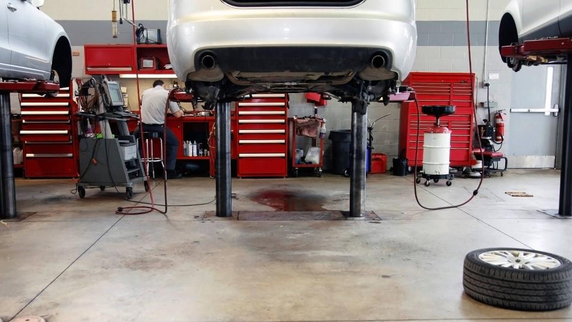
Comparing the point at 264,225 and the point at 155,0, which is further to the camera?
the point at 155,0

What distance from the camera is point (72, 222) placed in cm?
391

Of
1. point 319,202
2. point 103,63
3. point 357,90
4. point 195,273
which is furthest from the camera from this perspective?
point 103,63

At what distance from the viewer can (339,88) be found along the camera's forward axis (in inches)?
129

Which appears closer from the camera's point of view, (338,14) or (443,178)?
(338,14)

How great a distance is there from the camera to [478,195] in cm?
531

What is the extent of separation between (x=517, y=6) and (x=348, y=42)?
2.72 metres

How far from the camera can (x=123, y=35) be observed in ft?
24.6

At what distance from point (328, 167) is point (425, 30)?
109 inches

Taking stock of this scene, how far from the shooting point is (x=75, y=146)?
6766 millimetres

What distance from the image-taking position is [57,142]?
672 centimetres

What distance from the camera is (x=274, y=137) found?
22.1 feet

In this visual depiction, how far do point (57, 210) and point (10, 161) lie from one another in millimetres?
650

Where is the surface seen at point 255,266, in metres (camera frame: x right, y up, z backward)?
(-0.18, -0.62, -2.72)

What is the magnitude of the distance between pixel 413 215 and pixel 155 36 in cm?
509

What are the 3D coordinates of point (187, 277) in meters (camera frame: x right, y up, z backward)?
(-0.54, -0.64, -2.53)

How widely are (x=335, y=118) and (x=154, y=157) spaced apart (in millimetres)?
2967

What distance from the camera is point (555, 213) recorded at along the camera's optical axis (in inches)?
168

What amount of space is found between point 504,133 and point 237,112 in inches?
178

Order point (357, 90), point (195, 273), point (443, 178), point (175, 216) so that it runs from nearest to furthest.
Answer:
point (195, 273) → point (357, 90) → point (175, 216) → point (443, 178)

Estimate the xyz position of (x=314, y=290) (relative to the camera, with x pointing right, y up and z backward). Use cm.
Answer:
(14, -66, -235)

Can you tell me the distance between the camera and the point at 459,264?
9.10ft

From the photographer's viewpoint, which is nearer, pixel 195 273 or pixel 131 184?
pixel 195 273
